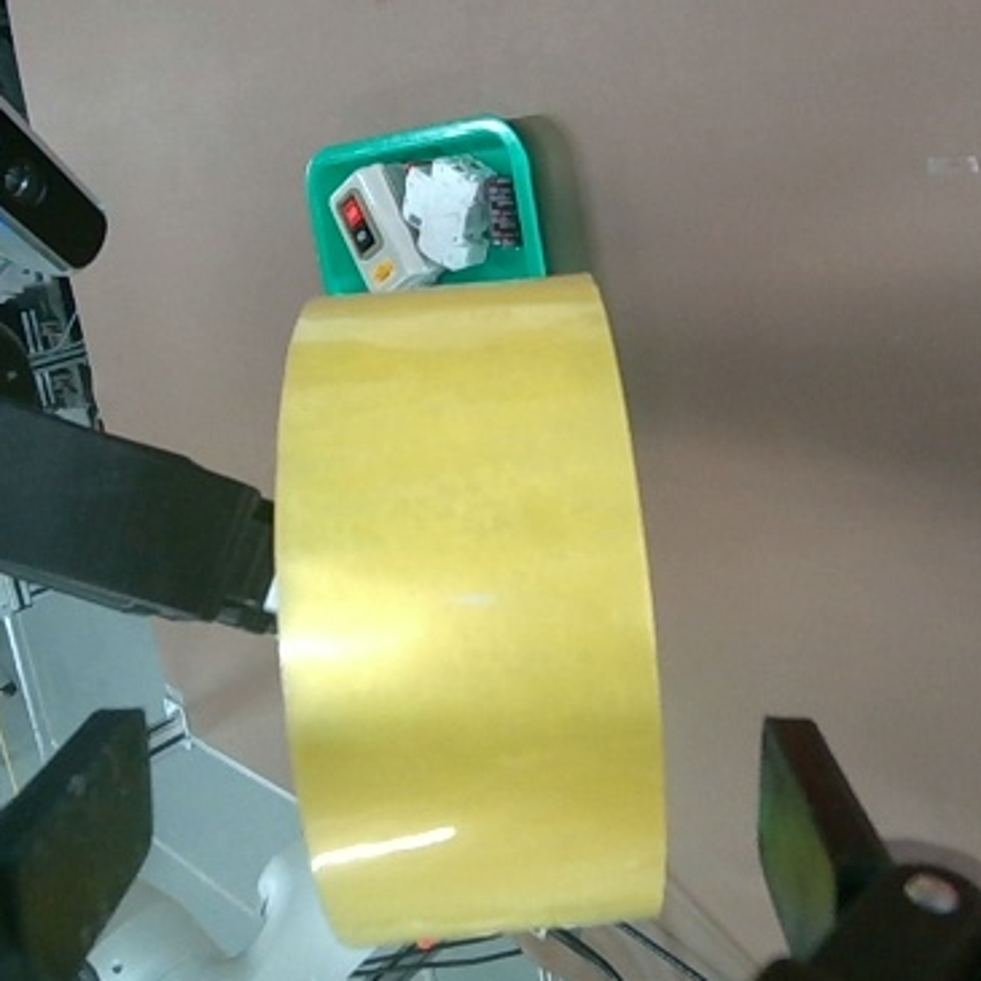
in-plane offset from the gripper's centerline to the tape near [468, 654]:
2 millimetres right and 26 millimetres up
